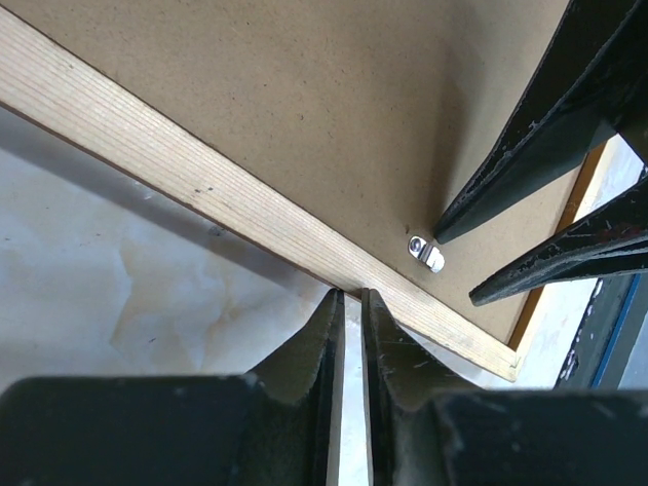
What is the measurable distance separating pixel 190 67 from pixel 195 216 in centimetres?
4.2

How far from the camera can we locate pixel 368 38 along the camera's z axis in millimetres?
137

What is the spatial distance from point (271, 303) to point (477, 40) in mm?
126

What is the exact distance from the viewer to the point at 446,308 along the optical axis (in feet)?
0.592

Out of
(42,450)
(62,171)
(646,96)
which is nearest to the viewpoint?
(42,450)

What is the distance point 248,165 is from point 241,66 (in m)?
0.025

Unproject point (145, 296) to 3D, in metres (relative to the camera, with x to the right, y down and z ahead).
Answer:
(-0.050, 0.015, 0.128)

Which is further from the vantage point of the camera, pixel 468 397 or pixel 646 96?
pixel 646 96

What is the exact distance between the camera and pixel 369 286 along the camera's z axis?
0.494 feet

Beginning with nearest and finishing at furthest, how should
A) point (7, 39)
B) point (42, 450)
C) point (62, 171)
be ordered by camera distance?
point (42, 450), point (7, 39), point (62, 171)

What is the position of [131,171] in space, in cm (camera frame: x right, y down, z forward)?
(-4.3, -1.6, 10.2)

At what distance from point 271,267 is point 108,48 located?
78mm

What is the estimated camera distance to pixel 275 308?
0.154 m

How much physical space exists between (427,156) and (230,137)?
78 mm

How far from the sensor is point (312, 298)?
0.164m

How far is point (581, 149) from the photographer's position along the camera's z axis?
0.152 metres

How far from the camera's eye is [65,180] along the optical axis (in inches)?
4.35

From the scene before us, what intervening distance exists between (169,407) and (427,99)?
0.485ft

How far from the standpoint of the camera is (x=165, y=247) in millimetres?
128

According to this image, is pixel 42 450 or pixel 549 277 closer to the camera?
pixel 42 450

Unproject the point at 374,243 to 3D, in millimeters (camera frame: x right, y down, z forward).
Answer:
(18, 0, 155)

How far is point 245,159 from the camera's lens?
0.121 metres

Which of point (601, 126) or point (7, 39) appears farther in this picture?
point (601, 126)
